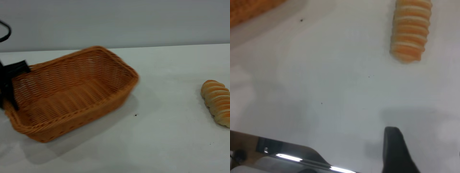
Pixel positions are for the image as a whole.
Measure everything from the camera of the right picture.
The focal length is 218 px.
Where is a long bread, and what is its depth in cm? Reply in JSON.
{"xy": [411, 31], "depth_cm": 37.1}
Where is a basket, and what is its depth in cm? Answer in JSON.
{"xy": [251, 10], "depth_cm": 44.7}
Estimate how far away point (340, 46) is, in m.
0.428
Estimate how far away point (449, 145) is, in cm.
38.3
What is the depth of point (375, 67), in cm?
41.5
